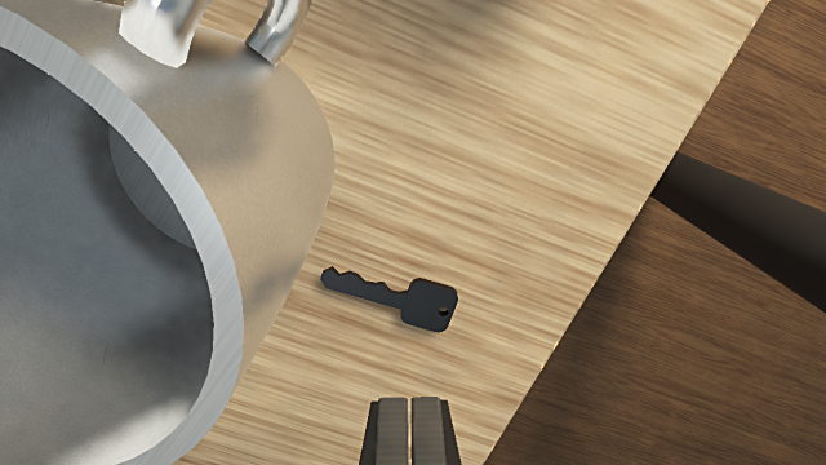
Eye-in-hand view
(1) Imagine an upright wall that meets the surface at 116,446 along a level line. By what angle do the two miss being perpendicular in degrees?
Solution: ~90 deg
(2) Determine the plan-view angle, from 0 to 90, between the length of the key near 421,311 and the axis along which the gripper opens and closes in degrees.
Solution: ~17 deg
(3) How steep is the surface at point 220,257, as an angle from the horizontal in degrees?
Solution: ~0 deg
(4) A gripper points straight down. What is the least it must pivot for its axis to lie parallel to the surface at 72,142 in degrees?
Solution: ~5 deg
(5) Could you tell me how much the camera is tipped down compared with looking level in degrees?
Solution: ~68 deg
